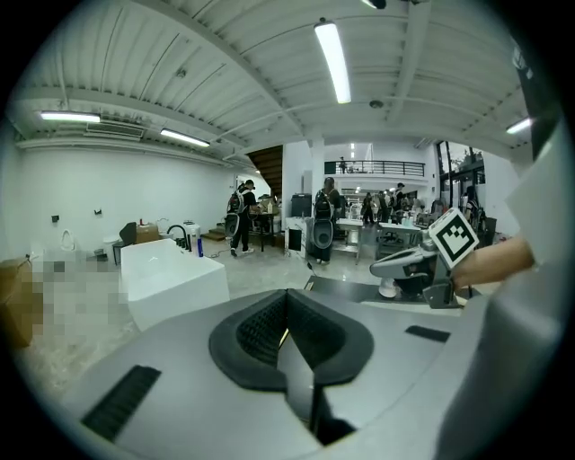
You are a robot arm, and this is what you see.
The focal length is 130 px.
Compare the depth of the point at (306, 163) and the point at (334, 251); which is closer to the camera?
the point at (334, 251)
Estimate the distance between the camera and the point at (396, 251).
roughly 2.25 metres
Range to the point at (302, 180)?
roughly 4.16 metres
